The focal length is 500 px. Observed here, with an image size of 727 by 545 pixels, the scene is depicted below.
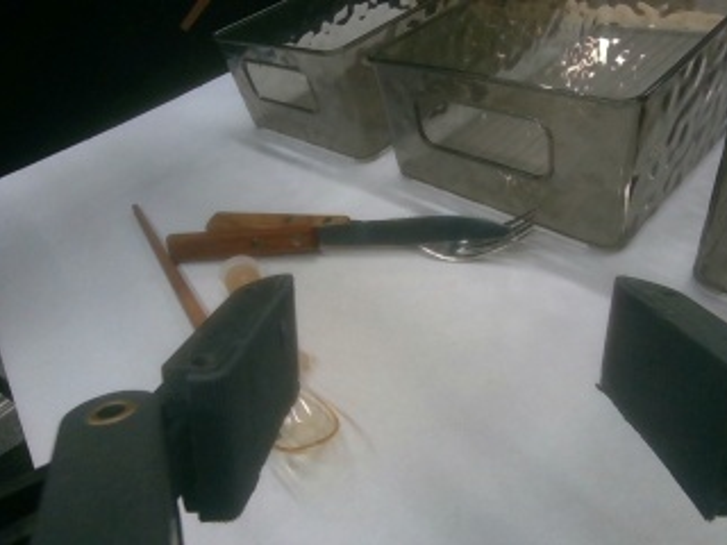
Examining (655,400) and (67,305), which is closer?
(655,400)

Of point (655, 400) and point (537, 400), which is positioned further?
point (537, 400)

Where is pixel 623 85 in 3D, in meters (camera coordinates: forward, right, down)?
(0.327, 0.181, -0.130)

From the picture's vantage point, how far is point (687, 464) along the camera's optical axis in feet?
0.24

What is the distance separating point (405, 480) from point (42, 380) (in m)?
0.20

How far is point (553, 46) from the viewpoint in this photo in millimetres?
378

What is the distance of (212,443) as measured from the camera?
70mm

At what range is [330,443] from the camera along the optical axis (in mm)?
193

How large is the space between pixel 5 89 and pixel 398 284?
0.88m

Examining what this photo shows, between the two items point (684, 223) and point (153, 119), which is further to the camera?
point (153, 119)

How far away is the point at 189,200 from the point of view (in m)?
0.36

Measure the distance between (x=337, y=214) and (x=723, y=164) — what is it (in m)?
0.20

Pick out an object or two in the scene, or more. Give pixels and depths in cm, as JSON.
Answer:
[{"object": "chopstick", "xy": [171, 266], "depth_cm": 30.9}, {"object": "spoon", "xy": [307, 425], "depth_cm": 20.1}]

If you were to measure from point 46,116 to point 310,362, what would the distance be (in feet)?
2.87

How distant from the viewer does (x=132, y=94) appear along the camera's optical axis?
86.9 cm

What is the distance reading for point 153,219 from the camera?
1.178ft

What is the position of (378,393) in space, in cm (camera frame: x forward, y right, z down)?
(20.3, 0.6, 5.0)

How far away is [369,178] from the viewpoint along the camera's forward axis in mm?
326
